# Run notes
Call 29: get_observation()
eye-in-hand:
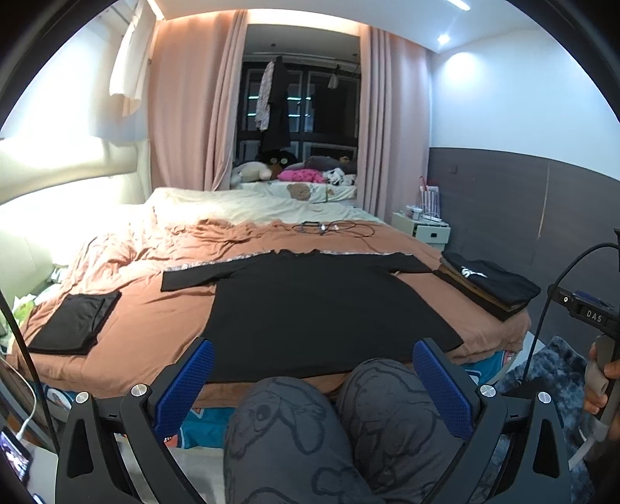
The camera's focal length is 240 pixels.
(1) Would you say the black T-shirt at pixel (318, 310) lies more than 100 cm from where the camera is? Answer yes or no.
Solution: No.
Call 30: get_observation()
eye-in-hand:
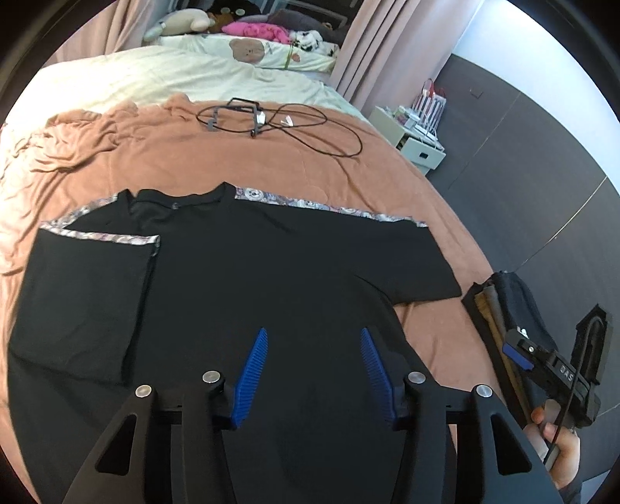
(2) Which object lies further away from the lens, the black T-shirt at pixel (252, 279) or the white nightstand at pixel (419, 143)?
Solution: The white nightstand.
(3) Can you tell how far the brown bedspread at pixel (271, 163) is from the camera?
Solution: 41.3 cm.
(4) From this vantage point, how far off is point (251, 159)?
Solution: 40.0 cm.
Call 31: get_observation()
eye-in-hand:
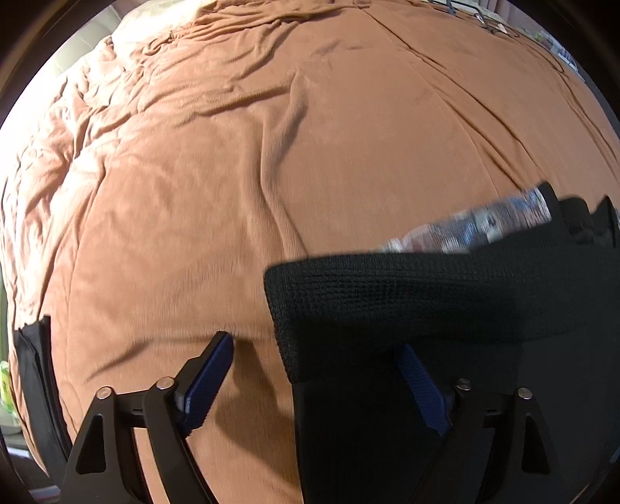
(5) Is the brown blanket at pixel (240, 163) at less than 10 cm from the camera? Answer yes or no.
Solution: No.
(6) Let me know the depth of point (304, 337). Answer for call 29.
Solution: 46.2 cm.
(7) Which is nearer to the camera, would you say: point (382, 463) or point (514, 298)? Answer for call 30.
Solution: Point (382, 463).
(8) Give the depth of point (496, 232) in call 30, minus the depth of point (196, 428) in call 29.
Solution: 66.7 cm.
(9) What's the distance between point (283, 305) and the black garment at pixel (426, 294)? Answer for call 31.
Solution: 5.3 cm.
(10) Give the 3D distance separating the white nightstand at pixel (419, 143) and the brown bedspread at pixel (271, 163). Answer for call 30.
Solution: 113.2 cm.
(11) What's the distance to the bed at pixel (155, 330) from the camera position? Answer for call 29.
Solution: 44.4 cm.
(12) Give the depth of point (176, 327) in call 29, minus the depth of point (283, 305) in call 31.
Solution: 38.5 cm.
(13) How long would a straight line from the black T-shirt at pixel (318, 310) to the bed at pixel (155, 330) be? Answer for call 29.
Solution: 38.7 cm.
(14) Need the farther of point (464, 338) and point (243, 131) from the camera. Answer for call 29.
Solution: Point (243, 131).
